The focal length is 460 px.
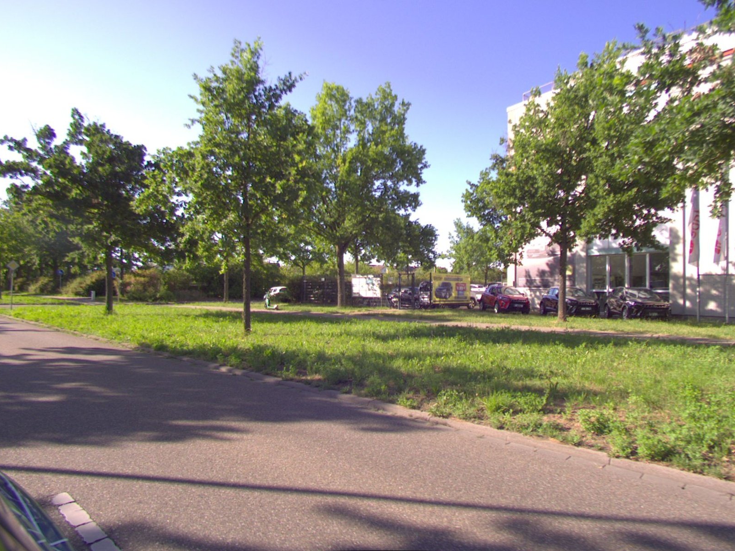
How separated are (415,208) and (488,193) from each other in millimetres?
6066

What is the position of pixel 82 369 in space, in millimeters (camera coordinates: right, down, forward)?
(-5489, 1776, 9085)

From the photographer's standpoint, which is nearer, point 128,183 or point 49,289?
point 128,183

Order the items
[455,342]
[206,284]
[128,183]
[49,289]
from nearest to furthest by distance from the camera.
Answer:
[455,342] < [128,183] < [206,284] < [49,289]

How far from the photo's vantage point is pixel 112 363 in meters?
10.0

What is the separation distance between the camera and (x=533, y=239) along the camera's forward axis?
1671 centimetres

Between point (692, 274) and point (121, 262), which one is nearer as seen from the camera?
point (692, 274)

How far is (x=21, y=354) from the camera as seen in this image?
1103cm

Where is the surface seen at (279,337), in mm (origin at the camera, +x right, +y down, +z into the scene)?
(-2676, 1840, 14133)

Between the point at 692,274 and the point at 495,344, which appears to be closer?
the point at 495,344

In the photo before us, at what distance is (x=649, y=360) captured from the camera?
28.5 feet

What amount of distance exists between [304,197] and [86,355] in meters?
6.42

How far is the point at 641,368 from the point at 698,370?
2.88ft

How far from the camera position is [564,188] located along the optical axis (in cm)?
1637

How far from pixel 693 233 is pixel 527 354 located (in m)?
13.2

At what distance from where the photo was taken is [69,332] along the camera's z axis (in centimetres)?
1610

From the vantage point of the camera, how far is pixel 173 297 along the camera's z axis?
48476 millimetres

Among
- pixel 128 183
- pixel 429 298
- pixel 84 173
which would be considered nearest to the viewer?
pixel 128 183

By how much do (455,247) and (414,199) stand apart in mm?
27988

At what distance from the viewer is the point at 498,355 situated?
9.57 metres

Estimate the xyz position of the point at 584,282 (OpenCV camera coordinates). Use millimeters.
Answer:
(12384, 381, 25661)

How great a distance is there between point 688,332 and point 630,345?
5972 mm

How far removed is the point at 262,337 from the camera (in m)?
14.1
